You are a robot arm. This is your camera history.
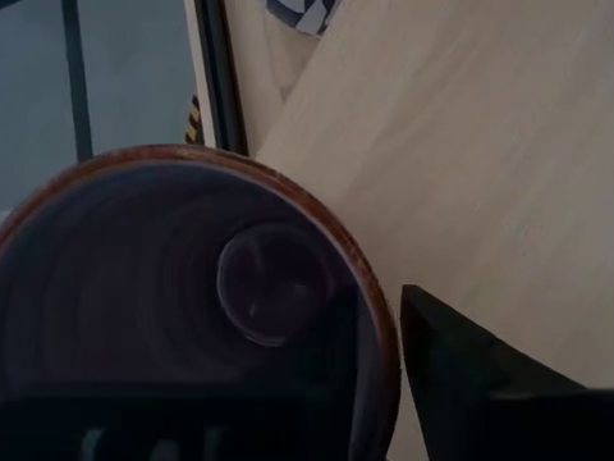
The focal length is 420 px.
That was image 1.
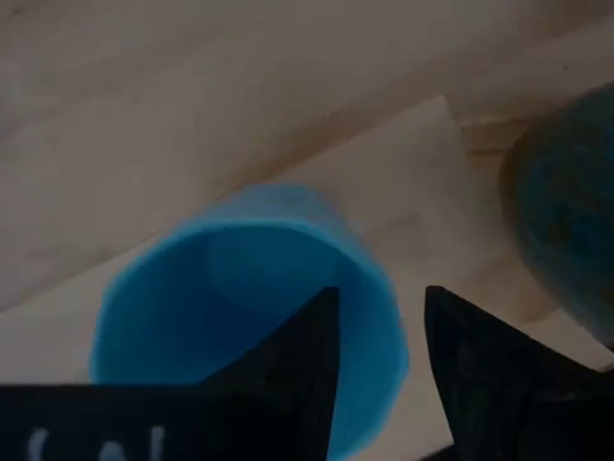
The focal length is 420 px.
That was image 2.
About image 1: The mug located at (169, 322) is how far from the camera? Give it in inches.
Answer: 5.9 inches
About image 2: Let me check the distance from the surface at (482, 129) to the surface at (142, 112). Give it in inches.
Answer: 6.4 inches
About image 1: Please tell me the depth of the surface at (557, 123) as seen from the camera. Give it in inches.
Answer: 5.8 inches
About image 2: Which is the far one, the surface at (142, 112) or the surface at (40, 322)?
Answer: the surface at (40, 322)
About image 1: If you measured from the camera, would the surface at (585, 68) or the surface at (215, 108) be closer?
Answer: the surface at (585, 68)
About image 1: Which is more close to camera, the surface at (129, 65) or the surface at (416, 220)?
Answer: the surface at (416, 220)
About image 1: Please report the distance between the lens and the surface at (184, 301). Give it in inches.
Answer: 6.1 inches
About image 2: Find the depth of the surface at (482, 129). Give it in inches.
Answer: 7.9 inches
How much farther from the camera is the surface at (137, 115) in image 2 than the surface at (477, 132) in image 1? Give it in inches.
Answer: 1.4 inches
